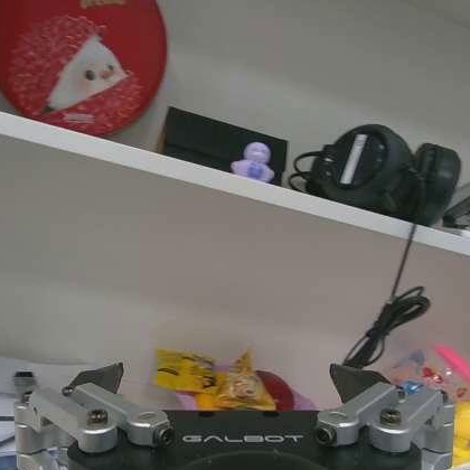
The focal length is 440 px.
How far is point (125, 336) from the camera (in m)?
0.69
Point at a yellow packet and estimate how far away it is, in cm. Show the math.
Pixel: (182, 372)
Edge pixels: (157, 368), (215, 375)
Apparent size = √((215 − 157)² + (375 − 368)²) = 58 px
Physical size ≈ 8.2 cm
Distance from the camera = focal length × physical size / apparent size = 440 × 8.2 / 58 = 62.2 cm
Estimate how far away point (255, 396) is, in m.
0.60
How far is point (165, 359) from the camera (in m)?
0.64
